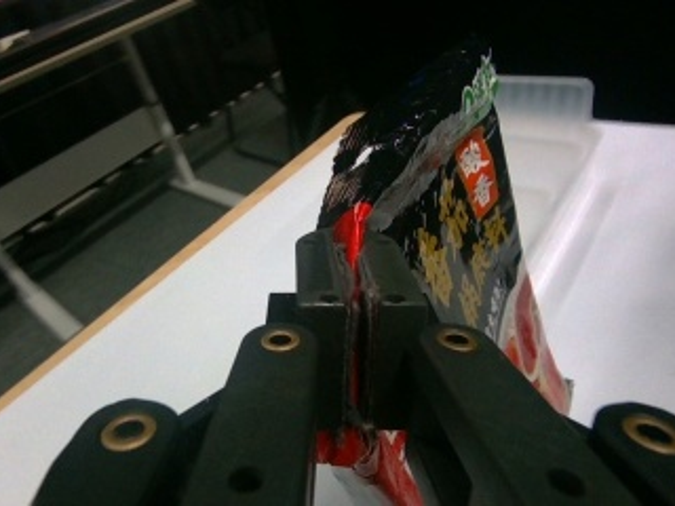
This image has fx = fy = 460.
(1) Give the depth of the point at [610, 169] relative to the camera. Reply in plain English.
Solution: From where the picture was taken, the point at [610, 169] is about 19.2 inches away.
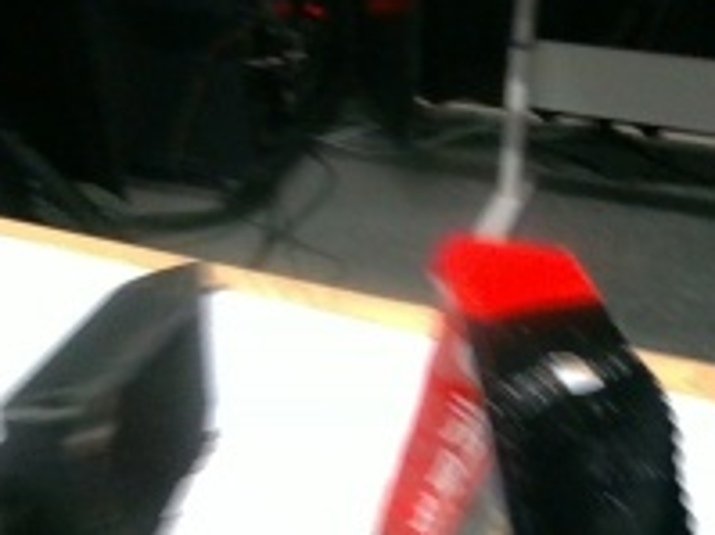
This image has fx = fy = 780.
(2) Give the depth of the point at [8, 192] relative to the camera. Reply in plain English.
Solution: From where the picture was taken, the point at [8, 192] is about 65.4 inches away.
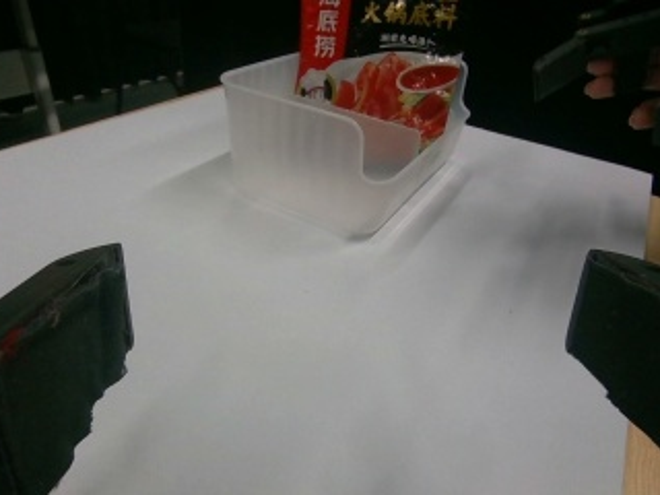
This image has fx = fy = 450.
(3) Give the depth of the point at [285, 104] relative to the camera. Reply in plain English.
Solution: From where the picture was taken, the point at [285, 104] is about 11.5 inches away.
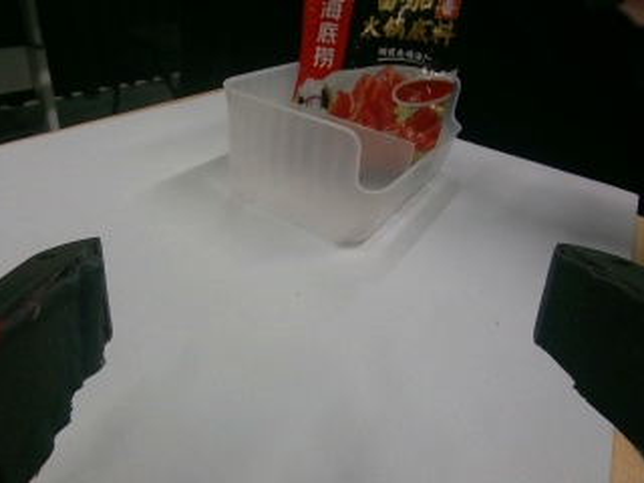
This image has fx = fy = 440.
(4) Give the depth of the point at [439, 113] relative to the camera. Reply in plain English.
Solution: From where the picture was taken, the point at [439, 113] is about 15.5 inches away.
